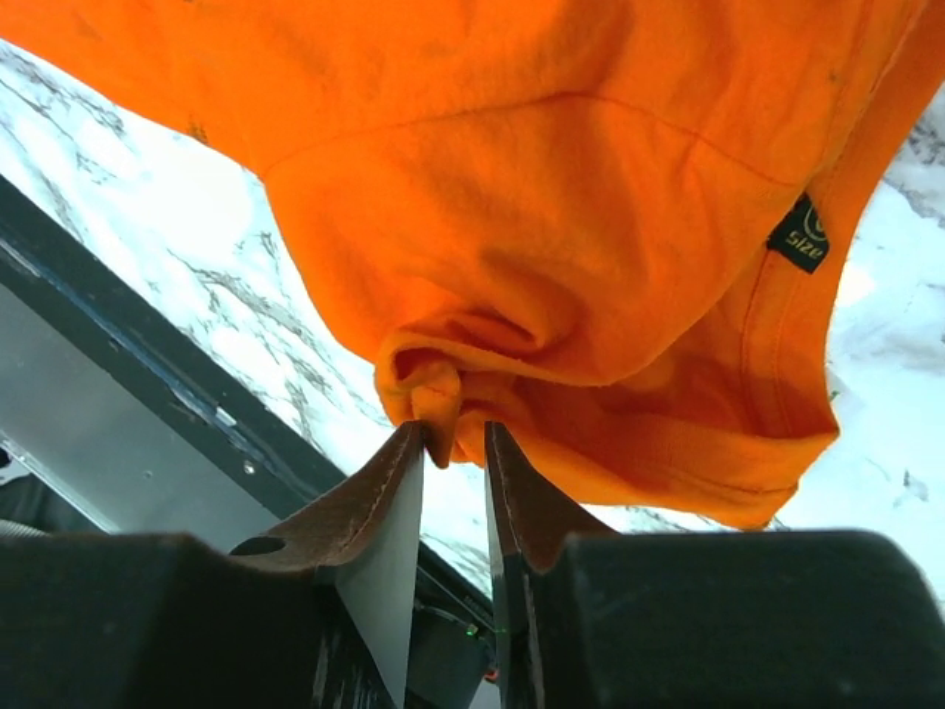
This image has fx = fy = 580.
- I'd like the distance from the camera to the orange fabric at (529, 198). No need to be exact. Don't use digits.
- One hundred thirty-five millimetres
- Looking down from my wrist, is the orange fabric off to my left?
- No
